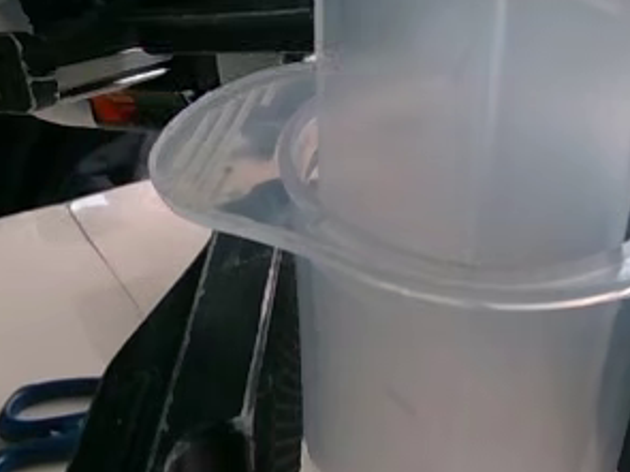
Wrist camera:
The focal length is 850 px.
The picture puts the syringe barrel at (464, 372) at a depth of 7.1 cm.
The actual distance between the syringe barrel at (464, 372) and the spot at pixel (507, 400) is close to 0.5 cm.
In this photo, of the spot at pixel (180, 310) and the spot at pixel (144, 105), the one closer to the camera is the spot at pixel (180, 310).
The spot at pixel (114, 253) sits 56.1 cm from the camera.
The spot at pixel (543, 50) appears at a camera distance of 5.9 cm.
